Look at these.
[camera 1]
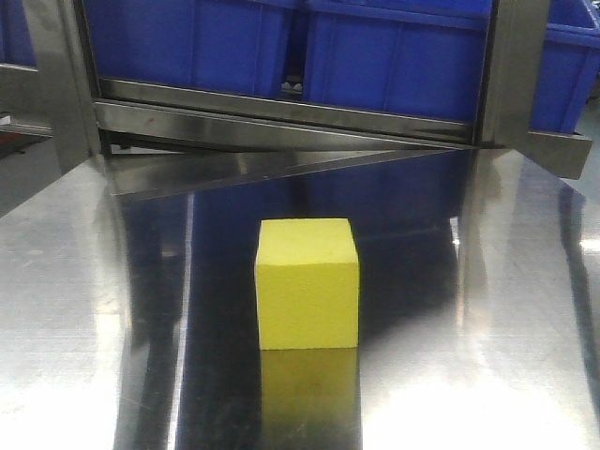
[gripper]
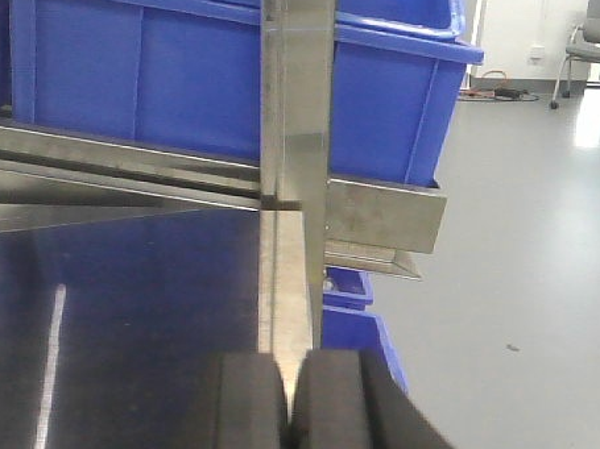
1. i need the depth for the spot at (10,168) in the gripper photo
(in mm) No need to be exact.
613 mm
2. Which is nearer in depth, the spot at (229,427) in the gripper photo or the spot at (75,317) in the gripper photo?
the spot at (229,427) in the gripper photo
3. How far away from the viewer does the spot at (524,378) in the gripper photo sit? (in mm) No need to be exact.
1605 mm
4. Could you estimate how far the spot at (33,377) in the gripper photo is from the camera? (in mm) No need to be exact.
358 mm
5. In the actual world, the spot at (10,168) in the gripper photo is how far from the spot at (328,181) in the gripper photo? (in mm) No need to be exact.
298 mm
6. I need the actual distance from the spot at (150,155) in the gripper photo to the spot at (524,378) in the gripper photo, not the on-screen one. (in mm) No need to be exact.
1266 mm
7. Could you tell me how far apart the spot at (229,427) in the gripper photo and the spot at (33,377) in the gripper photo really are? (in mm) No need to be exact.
304 mm
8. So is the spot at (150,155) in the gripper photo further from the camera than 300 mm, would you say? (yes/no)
yes
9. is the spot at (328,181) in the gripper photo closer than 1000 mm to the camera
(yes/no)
yes
